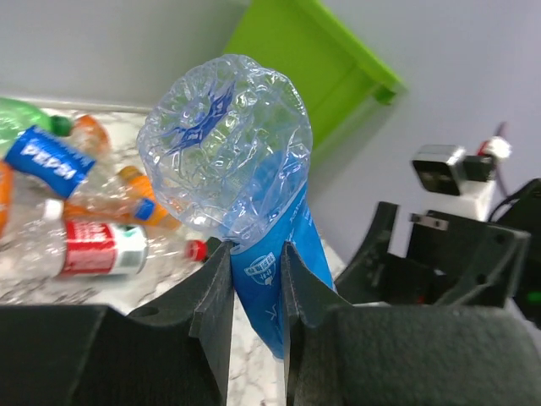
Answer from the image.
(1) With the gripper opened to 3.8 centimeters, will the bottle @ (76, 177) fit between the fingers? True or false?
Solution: false
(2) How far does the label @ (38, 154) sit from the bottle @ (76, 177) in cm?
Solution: 4.4 centimeters
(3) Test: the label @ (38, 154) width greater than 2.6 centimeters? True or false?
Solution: true
